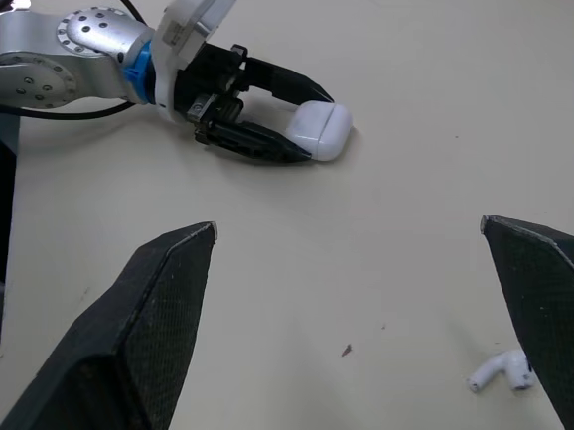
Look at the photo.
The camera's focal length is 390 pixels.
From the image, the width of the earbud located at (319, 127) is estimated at 4.3 cm.
